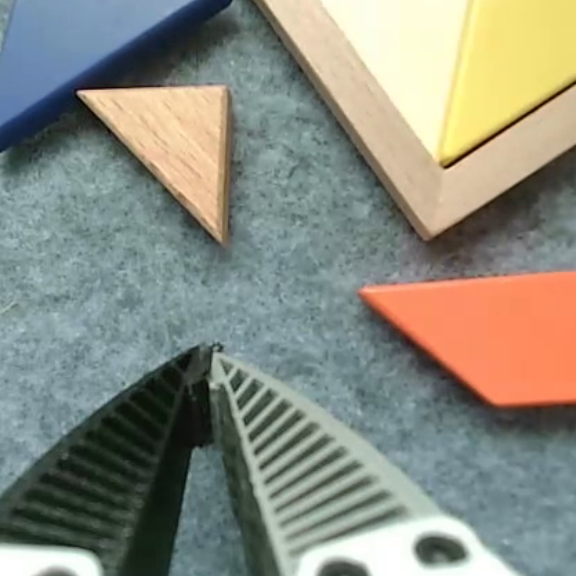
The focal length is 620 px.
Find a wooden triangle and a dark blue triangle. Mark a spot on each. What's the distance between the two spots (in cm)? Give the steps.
Wooden triangle: at (176, 127), depth ~ 13.3 cm
Dark blue triangle: at (86, 17), depth ~ 13.7 cm
Difference across the image ~ 3.2 cm
Depth difference = 13.7 - 13.3 = 0.4 cm
Total distance = sqrt(difference across the image**2 + depth difference**2) = sqrt(3.2**2 + 0.4**2) = 3.2 cm
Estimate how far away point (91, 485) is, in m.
0.09
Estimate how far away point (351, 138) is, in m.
0.14
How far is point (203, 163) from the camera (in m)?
0.13
